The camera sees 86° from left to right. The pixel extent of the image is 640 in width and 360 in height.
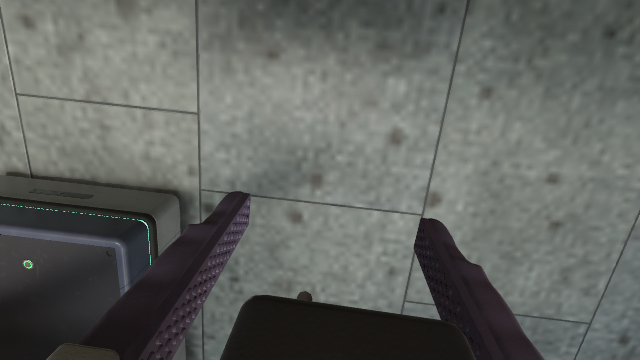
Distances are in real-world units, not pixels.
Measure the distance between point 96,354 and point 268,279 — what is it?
91.2 centimetres

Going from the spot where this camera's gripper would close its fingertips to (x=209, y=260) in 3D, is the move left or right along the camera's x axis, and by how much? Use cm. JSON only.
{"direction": "left", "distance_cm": 4.2}

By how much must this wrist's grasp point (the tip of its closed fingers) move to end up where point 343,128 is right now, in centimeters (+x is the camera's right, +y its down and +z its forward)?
(4.8, -13.8, 62.9)

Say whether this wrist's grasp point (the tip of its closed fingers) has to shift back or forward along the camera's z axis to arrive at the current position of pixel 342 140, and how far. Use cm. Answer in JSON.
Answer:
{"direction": "forward", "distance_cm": 63.9}

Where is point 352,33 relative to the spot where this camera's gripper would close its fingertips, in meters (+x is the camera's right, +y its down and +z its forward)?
(0.062, -0.329, 0.563)

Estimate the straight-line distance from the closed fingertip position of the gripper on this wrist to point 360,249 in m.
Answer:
0.753

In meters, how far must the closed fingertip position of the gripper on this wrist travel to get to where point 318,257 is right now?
0.767

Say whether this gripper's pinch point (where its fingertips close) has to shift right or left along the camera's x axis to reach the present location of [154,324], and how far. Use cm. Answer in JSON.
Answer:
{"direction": "left", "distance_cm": 4.6}

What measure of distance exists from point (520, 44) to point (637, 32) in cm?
22.5

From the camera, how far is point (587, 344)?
37.34 inches

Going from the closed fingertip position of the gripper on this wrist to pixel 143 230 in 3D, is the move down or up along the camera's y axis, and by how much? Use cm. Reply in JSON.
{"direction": "down", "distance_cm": 8.2}

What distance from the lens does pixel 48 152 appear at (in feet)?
2.829

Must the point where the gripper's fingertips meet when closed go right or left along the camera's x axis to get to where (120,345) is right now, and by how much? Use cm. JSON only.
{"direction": "left", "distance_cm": 4.9}

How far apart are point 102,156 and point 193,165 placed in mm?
229

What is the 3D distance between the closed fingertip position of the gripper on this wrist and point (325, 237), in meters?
0.735

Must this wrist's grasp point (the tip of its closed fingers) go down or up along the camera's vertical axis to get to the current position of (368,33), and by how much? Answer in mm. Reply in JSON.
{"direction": "up", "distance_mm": 328}

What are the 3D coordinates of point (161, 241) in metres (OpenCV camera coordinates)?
(-0.356, 0.138, 0.776)

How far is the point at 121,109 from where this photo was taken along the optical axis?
81.5 centimetres

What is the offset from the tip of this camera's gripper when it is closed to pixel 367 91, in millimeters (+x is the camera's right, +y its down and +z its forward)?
(99, -216, 599)

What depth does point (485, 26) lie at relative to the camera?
710mm
